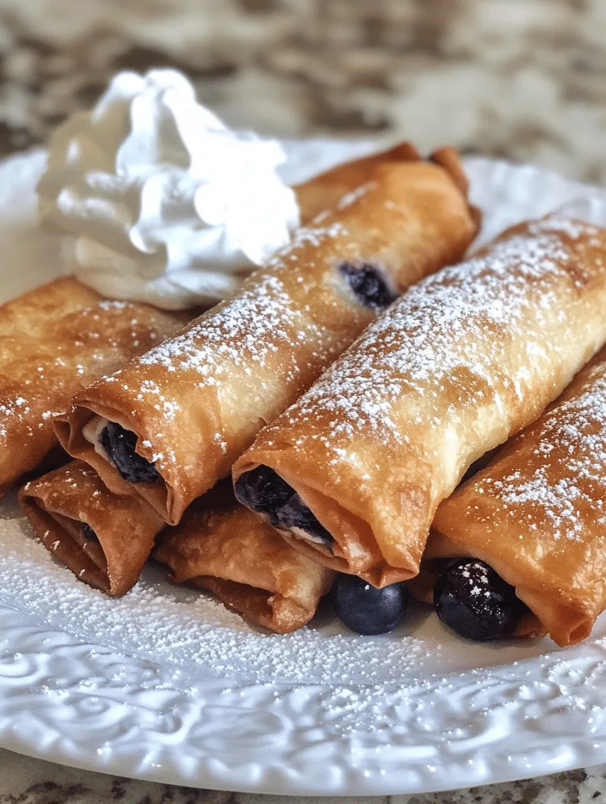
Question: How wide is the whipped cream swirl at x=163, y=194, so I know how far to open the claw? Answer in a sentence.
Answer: From the image, the width of the whipped cream swirl at x=163, y=194 is estimated at 54 millimeters.

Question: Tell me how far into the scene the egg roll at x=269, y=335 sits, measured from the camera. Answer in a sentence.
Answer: The depth of the egg roll at x=269, y=335 is 286 millimeters.

